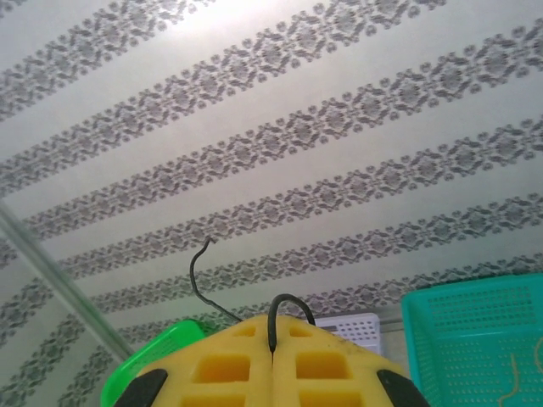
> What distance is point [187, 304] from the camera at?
0.868 m
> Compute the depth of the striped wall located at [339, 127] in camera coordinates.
0.563 m
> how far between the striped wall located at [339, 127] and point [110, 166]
0.468 m
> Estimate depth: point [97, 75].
0.592 m
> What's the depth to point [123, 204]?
0.734 m
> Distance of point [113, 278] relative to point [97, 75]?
0.515 m
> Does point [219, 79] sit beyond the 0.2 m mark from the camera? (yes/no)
Yes
